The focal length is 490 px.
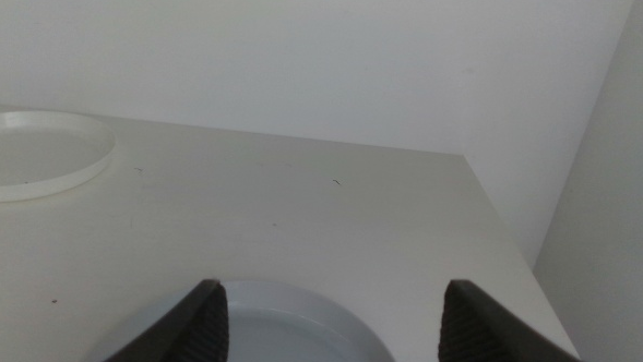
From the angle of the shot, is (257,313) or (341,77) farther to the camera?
(341,77)

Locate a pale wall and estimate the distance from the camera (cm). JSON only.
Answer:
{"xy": [312, 50], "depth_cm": 59.7}

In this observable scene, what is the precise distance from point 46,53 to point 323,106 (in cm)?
34.6

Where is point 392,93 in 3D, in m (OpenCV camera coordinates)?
(0.089, -0.111, 0.625)

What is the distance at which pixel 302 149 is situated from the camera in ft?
2.03

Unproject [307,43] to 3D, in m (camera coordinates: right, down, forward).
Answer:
(-0.017, -0.165, 0.592)

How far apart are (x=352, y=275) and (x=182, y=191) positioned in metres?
0.20

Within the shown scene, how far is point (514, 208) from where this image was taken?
710 millimetres

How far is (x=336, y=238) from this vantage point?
0.45 metres

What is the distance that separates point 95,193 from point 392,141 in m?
0.37

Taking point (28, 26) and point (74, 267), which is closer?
point (74, 267)

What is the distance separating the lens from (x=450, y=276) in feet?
1.39

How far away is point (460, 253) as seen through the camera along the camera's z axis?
456 millimetres

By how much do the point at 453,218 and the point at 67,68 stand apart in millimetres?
494

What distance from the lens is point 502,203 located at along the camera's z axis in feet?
2.31

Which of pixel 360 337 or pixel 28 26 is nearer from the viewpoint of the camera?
pixel 360 337

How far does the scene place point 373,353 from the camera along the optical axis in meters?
0.31

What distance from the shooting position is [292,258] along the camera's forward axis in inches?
16.43

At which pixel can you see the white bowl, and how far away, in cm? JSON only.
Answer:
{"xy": [28, 153], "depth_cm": 52.0}

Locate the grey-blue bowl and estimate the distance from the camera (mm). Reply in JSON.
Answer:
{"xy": [281, 345], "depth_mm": 323}
